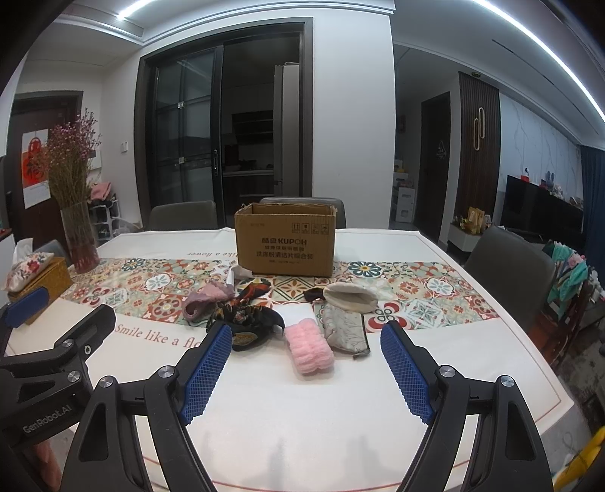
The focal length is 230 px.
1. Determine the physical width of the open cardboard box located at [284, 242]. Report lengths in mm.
Roughly 233 mm
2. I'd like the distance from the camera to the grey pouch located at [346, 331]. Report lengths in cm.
Roughly 37.6 cm
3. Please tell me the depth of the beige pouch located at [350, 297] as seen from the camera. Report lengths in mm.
Roughly 445 mm
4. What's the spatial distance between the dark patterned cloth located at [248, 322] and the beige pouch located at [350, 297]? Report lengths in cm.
Roughly 19.9 cm
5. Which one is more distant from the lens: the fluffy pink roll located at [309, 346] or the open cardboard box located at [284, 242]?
The open cardboard box
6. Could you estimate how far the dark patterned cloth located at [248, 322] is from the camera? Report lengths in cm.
Roughly 37.4 cm
